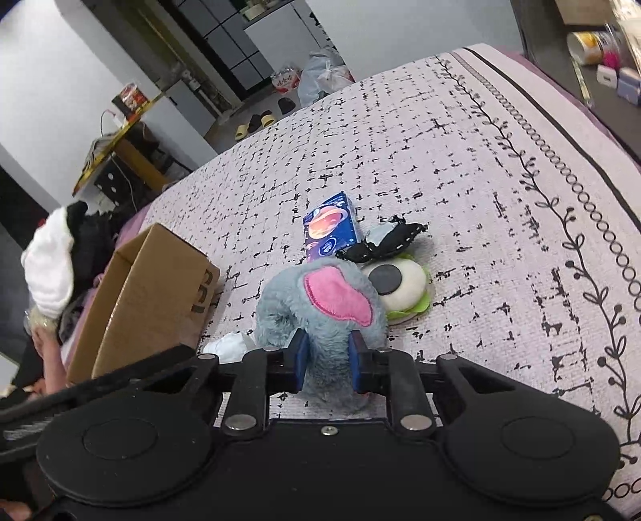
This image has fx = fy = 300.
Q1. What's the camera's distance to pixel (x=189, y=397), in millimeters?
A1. About 62 millimeters.

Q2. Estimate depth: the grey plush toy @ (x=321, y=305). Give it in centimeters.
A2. About 14.3 centimeters.

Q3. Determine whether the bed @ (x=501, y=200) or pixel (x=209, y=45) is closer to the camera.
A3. The bed @ (x=501, y=200).

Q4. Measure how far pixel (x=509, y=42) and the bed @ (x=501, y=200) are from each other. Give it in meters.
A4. About 1.505 meters.

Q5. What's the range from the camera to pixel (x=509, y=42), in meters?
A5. About 0.975 meters.

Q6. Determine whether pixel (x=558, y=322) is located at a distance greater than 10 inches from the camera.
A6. No.

